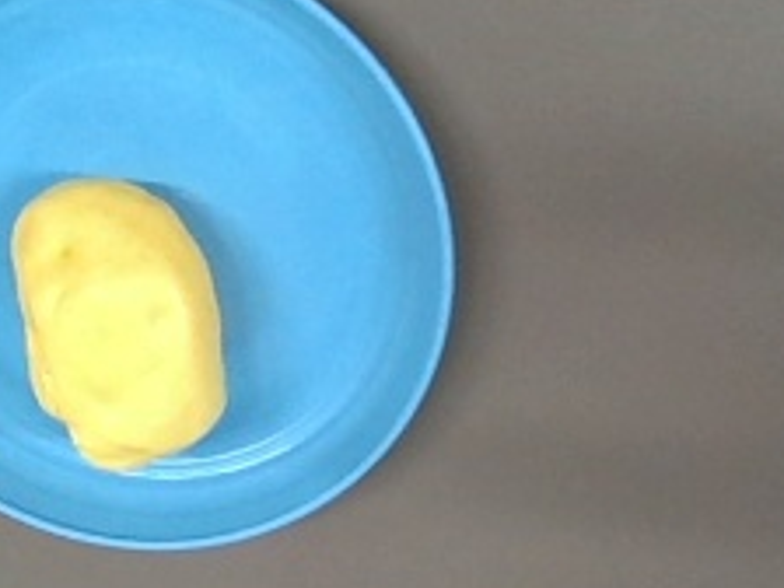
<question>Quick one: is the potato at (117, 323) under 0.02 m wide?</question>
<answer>no</answer>
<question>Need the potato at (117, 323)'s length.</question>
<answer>I'd guess 0.09 m.</answer>
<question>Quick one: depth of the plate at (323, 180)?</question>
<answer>The depth is 0.42 m.</answer>
